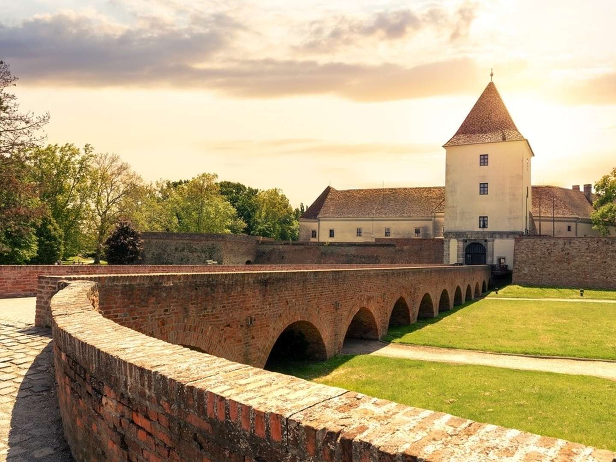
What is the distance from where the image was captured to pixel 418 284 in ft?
74.3

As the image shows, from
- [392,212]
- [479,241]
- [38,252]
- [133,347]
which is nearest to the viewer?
[133,347]

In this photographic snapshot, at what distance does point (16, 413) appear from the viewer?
16.3ft

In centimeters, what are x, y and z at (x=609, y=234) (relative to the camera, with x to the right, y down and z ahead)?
(3250, 39, 5378)

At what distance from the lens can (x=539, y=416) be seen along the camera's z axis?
1009 centimetres

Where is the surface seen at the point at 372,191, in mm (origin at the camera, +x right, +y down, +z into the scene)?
(8037, -4854, 61938)

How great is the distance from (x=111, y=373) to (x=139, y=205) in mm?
47075

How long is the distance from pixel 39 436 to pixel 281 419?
11.0 feet

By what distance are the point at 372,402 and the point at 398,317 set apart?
20.4 m

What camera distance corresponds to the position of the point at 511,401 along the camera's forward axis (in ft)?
36.6

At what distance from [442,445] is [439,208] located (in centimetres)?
5619

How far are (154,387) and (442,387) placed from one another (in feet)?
35.1

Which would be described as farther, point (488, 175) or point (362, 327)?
point (488, 175)

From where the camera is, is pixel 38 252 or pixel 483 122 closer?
pixel 38 252

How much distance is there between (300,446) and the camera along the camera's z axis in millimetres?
2137

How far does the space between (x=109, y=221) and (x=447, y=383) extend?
37823 mm

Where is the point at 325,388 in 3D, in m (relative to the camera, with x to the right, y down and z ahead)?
(0.09, 0.81, 2.58)

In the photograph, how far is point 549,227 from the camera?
5697 cm

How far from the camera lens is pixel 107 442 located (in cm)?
341

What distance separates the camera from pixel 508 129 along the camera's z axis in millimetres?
45844

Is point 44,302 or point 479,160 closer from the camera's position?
point 44,302

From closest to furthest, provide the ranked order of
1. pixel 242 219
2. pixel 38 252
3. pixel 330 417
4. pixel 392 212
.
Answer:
pixel 330 417 < pixel 38 252 < pixel 392 212 < pixel 242 219

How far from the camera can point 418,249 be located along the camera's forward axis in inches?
1842
